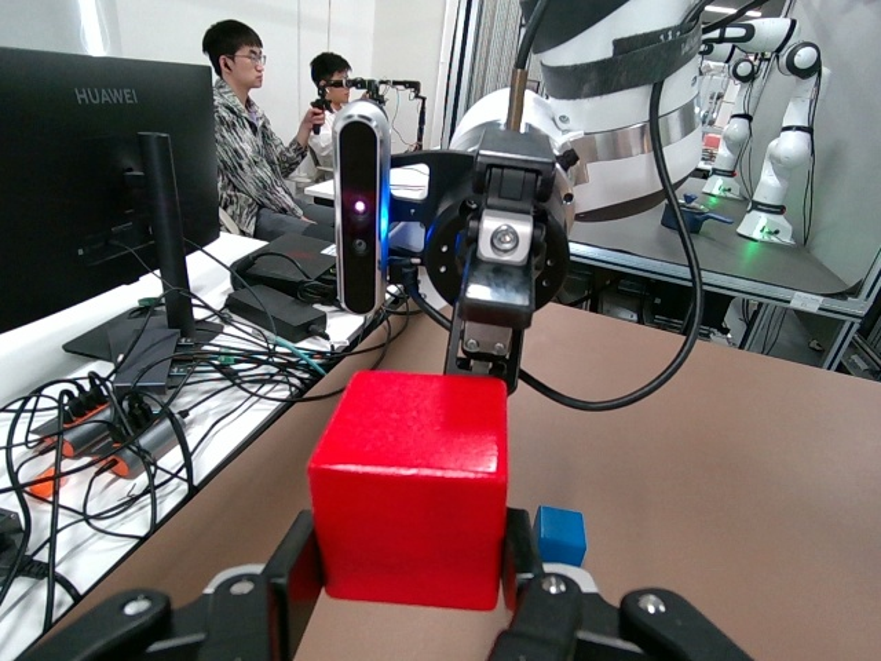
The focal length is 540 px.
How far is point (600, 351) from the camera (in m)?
1.071
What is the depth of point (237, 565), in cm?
52.9
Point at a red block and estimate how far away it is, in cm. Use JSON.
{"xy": [408, 464], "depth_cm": 12.6}
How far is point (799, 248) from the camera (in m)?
2.171
